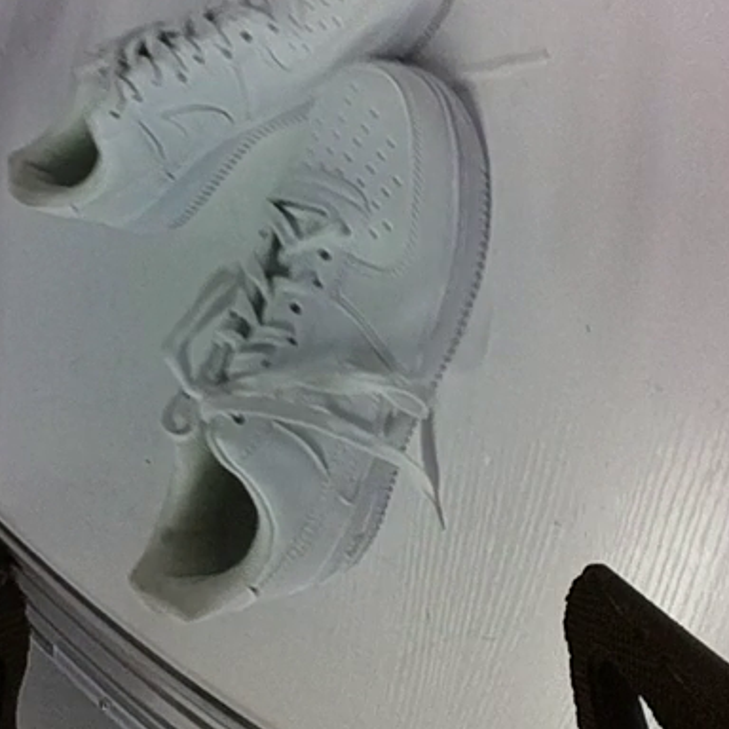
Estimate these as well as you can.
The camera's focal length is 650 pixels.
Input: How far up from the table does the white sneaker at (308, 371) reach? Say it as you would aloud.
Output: Ten centimetres
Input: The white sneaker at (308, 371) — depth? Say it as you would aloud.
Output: Twenty-eight centimetres
